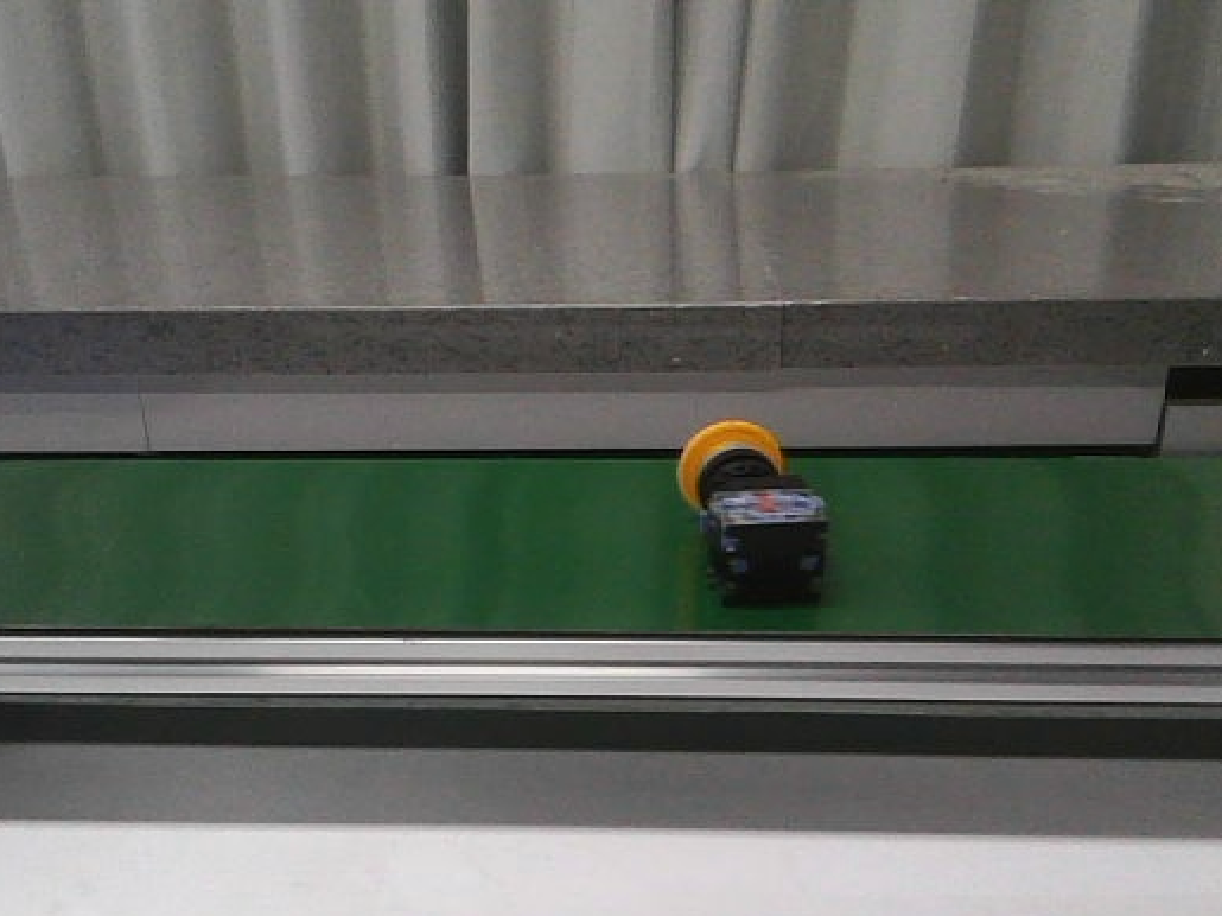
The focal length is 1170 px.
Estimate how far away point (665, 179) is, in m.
1.21
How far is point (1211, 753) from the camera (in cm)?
40.6
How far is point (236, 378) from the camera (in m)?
0.69
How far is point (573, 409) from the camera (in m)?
0.69
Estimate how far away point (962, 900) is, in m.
0.34
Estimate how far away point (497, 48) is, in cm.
118.5
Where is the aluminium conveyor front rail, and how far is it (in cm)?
(221, 670), 36.9 cm
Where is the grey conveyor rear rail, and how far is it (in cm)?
(1187, 409), 67.2 cm
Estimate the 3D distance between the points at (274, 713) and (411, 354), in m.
0.28
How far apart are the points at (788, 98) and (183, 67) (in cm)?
62.9
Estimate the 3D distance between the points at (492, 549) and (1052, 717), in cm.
21.4
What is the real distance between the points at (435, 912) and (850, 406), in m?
0.43
